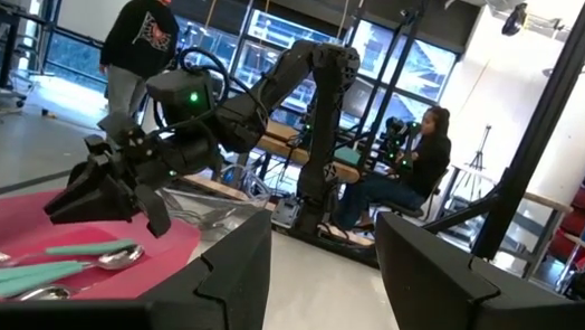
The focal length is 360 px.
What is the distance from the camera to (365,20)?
14.562 ft

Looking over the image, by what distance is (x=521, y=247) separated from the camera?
352.6 centimetres

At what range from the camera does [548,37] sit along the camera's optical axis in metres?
4.028

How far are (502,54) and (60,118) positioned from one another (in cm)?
492.1

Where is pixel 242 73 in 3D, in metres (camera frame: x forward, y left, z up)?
(4.517, 0.623, 1.144)

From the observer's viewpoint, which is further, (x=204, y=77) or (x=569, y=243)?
(x=569, y=243)

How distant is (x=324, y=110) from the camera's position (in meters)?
0.694

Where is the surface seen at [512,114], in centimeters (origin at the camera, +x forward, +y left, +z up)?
(414.6, -253.6, 57.9)

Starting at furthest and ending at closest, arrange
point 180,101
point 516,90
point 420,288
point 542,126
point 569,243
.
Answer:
point 516,90 → point 569,243 → point 542,126 → point 180,101 → point 420,288

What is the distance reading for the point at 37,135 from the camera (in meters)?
3.038

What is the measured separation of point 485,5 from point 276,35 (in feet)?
8.024

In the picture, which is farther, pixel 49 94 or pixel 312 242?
pixel 49 94

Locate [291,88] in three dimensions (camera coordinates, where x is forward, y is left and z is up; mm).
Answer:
(558, 1, 117)

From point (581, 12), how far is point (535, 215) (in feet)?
11.474

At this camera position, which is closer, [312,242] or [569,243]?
[312,242]

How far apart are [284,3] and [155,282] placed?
4.515 meters

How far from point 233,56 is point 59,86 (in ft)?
6.869

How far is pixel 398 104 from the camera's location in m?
4.591

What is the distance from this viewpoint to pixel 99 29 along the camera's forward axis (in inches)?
166.97

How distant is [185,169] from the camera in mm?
450

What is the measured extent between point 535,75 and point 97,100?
200.09 inches

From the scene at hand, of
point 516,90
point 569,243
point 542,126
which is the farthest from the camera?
point 516,90

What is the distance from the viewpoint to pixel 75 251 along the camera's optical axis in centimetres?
44.3
